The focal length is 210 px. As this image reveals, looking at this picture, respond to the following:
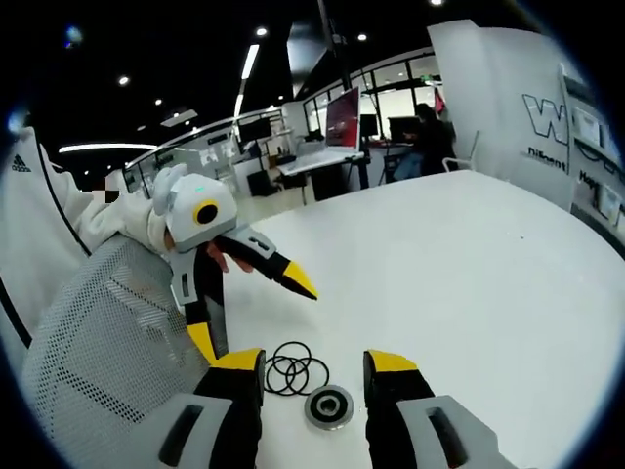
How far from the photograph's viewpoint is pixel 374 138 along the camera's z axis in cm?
234.0

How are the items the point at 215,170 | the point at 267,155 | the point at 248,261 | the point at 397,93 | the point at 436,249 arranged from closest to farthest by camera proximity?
the point at 248,261
the point at 436,249
the point at 397,93
the point at 267,155
the point at 215,170

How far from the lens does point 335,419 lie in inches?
4.89

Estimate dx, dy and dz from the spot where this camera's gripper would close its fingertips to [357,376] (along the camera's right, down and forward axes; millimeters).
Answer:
(38, 63, 46)

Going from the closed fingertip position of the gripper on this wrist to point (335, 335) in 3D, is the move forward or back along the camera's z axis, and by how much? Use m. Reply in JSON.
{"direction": "forward", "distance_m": 0.094}

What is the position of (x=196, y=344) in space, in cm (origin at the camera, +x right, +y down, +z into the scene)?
(-10.8, 8.7, 15.2)

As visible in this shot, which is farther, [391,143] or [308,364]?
[391,143]

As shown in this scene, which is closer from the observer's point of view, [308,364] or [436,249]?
[308,364]

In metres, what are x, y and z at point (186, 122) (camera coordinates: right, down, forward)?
(-2.882, -2.826, 3.305)

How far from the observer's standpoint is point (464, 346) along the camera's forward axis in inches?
6.47

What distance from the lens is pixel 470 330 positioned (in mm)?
177

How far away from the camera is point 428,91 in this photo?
201.4 cm

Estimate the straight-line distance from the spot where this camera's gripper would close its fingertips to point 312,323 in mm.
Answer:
117

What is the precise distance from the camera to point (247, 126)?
9.334ft

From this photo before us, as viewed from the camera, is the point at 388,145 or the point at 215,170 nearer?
the point at 388,145

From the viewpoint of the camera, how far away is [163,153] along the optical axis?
349.1cm

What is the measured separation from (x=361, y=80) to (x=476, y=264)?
13.882ft

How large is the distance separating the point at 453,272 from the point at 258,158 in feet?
11.614

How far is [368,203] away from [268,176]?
314.4cm

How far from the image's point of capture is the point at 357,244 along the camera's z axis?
37.0 cm

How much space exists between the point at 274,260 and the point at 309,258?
0.140 m

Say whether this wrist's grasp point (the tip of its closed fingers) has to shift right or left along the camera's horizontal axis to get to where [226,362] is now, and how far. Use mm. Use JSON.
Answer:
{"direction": "left", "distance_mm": 50}

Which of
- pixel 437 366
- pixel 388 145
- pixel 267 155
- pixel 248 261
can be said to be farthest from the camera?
pixel 267 155

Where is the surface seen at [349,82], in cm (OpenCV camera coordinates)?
(12.4, -60.7, 56.5)

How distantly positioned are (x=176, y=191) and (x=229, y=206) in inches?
2.27

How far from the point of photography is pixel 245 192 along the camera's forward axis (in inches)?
132.39

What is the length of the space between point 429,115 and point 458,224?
2020 mm
